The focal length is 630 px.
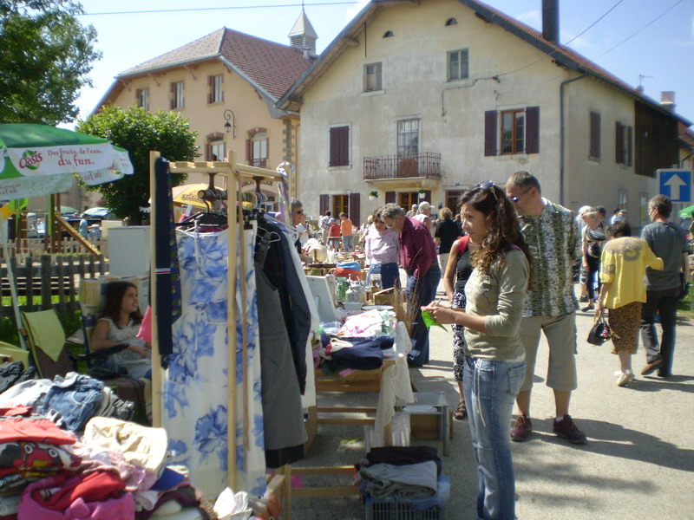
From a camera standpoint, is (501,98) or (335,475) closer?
(335,475)

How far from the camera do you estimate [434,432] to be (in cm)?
457

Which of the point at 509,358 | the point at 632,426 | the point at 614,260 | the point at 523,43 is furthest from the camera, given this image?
the point at 523,43

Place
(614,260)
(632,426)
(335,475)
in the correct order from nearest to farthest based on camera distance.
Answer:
(335,475), (632,426), (614,260)

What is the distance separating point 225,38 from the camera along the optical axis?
33.0 metres

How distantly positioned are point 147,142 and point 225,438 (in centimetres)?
1950

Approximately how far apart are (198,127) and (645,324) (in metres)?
29.4

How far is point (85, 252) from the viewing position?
17.8 m

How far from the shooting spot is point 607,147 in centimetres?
2486

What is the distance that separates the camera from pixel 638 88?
3394 centimetres

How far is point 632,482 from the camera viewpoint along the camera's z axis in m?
3.90

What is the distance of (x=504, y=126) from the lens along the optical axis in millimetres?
23500

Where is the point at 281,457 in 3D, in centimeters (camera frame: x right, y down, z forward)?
(-32, 96, 304)

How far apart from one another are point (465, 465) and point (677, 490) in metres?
1.26

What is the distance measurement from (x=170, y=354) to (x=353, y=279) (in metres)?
4.26

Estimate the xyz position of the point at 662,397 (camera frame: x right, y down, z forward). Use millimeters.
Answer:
(2843, 1240, 5668)

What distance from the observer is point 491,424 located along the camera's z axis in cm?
285

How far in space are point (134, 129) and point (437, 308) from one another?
2011 cm

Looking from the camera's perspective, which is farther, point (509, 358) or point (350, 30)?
point (350, 30)

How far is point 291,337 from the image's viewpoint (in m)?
3.13

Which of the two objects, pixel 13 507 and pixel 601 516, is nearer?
pixel 13 507

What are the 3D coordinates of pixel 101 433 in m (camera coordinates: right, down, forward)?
(-0.88, 0.62, 2.25)

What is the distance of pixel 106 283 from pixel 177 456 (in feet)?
9.69
